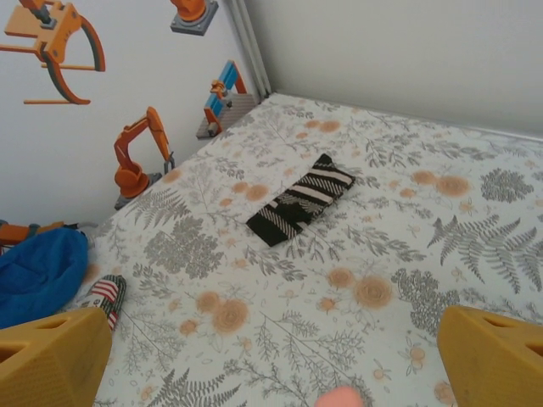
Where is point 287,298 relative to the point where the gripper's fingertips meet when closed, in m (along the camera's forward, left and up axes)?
(0.312, -0.017, -0.081)

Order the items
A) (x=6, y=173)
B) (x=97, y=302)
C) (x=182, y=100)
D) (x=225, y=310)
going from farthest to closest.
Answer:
(x=182, y=100)
(x=6, y=173)
(x=97, y=302)
(x=225, y=310)

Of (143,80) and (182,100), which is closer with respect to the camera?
(143,80)

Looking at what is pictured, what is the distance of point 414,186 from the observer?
18.56 inches

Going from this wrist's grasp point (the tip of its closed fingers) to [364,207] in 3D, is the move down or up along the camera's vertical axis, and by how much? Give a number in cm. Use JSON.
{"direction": "up", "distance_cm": 2.8}

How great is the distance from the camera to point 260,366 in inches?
14.02

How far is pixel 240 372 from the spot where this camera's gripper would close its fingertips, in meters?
0.305

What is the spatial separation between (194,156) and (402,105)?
1.432 feet

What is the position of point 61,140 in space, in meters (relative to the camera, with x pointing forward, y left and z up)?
(0.613, 0.390, 0.116)

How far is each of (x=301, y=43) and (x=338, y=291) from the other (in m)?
0.576

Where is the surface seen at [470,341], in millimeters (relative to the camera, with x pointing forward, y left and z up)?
(80, -48, -34)

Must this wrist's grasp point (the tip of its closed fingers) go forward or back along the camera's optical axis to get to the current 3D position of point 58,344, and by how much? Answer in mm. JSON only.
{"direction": "back", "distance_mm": 20}

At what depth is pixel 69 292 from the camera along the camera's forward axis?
1.663 feet

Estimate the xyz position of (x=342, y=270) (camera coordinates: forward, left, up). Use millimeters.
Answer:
(410, -86, -84)

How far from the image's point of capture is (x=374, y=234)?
1.423ft

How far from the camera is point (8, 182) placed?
0.579 meters

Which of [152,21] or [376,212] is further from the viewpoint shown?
[152,21]

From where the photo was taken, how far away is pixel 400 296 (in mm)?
365

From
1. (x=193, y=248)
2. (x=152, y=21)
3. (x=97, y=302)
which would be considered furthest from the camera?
(x=152, y=21)

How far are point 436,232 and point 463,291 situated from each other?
82 mm

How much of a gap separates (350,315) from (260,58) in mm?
678

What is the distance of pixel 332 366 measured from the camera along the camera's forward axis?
1.097 feet

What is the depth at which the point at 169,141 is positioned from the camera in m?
0.761

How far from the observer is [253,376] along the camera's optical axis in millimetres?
350

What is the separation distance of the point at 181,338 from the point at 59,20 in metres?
0.549

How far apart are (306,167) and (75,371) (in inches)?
20.32
